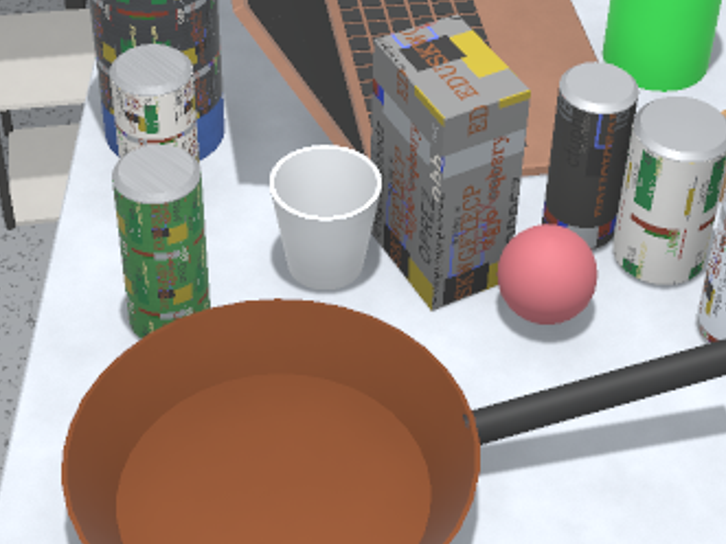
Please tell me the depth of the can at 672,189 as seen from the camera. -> roughly 40.5 in
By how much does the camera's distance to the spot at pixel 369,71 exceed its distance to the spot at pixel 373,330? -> roughly 9.0 in
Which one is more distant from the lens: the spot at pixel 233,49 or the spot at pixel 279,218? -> the spot at pixel 233,49
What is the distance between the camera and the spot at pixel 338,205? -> roughly 43.5 in
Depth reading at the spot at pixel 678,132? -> roughly 40.4 in
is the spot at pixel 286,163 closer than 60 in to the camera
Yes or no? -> yes
